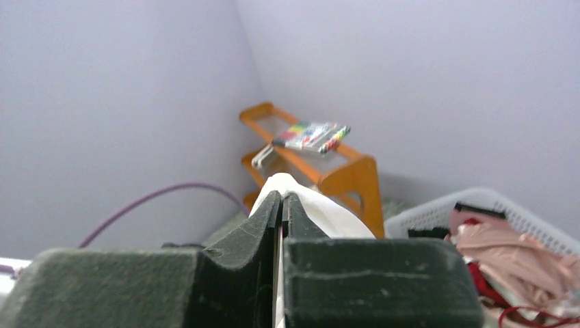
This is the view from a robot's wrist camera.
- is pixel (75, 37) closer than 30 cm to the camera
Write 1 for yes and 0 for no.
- 0
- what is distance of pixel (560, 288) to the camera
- 42.9 cm
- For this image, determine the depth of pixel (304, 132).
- 62.8 cm
